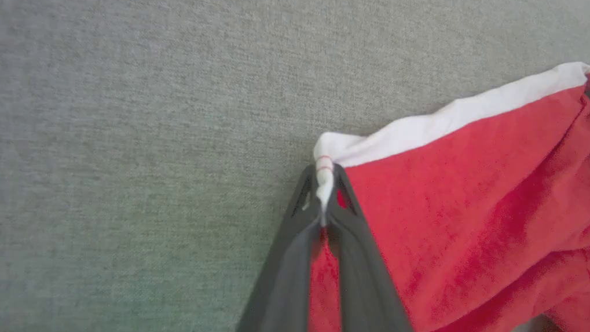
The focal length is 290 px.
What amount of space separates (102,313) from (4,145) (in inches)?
2.50

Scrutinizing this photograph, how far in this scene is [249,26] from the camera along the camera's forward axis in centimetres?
12.5

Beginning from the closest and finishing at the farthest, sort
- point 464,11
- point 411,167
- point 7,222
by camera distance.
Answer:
point 7,222
point 411,167
point 464,11

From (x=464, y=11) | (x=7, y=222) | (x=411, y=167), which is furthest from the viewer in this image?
(x=464, y=11)

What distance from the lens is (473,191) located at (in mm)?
157

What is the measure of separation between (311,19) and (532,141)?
163 mm

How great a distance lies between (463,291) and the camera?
0.484 feet

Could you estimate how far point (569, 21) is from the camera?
0.714ft

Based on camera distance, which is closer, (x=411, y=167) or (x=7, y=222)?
(x=7, y=222)

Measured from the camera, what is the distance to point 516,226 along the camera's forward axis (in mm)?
161

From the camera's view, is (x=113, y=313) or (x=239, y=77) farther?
(x=239, y=77)

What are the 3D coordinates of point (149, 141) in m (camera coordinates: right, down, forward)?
(-0.054, -0.010, 0.110)

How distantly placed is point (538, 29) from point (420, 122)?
156mm

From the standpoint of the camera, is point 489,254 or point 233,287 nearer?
point 233,287

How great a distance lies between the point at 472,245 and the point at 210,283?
0.139 m

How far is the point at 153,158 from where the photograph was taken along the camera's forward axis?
109 mm

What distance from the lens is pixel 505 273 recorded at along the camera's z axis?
0.152 m

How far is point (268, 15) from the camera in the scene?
12.9 centimetres

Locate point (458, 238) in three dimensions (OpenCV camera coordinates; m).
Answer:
(0.088, 0.039, 0.149)

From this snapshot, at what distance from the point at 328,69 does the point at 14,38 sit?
0.119m

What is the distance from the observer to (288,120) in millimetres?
124

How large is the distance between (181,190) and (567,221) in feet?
0.704

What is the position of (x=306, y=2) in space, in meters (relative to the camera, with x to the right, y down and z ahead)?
(0.005, -0.079, 0.133)
